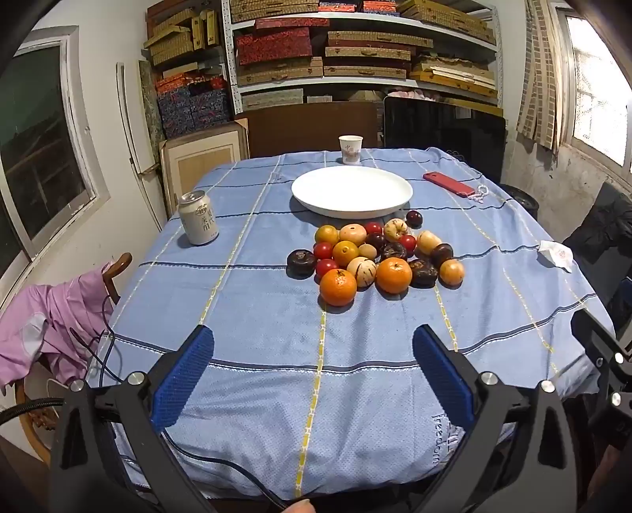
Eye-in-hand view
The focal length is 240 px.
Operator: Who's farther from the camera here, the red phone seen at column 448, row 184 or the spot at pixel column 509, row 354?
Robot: The red phone seen at column 448, row 184
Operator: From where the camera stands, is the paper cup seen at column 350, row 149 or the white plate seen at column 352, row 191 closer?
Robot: The white plate
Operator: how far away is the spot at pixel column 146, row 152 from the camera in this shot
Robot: 123.4 centimetres
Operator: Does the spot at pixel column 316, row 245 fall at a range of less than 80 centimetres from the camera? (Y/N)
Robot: Y
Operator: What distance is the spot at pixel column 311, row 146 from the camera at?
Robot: 140.5 centimetres
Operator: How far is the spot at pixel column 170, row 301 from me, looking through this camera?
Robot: 31.2 centimetres
